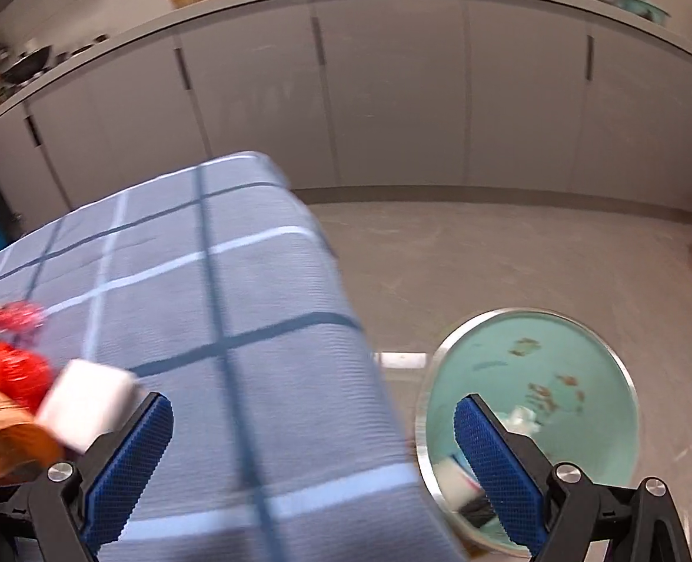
Input: Quick one: depth of the surface at (53, 103) in millimetres? Digits only.
Output: 952
Input: What's the spatial distance between the surface at (109, 76) and the surface at (53, 103) in millimetres? Digits only.
Output: 327
Input: If I'm looking through this camera, how far away is the surface at (37, 367) in millimetres? Digits only.
Output: 162
Input: What's the camera depth reading for the surface at (373, 143) in millimetres? Digits only.
Output: 1088
Input: How far does the camera sit from the surface at (199, 434) in millimetres? Digits only.
Output: 165
Input: Give me the depth of the surface at (489, 331). (in millimetres) Digits only.
Output: 325
Input: Let me know whether the surface at (266, 36) is farther from the camera than 420 millimetres. Write 1 for yes and 0 for no.
Output: 1
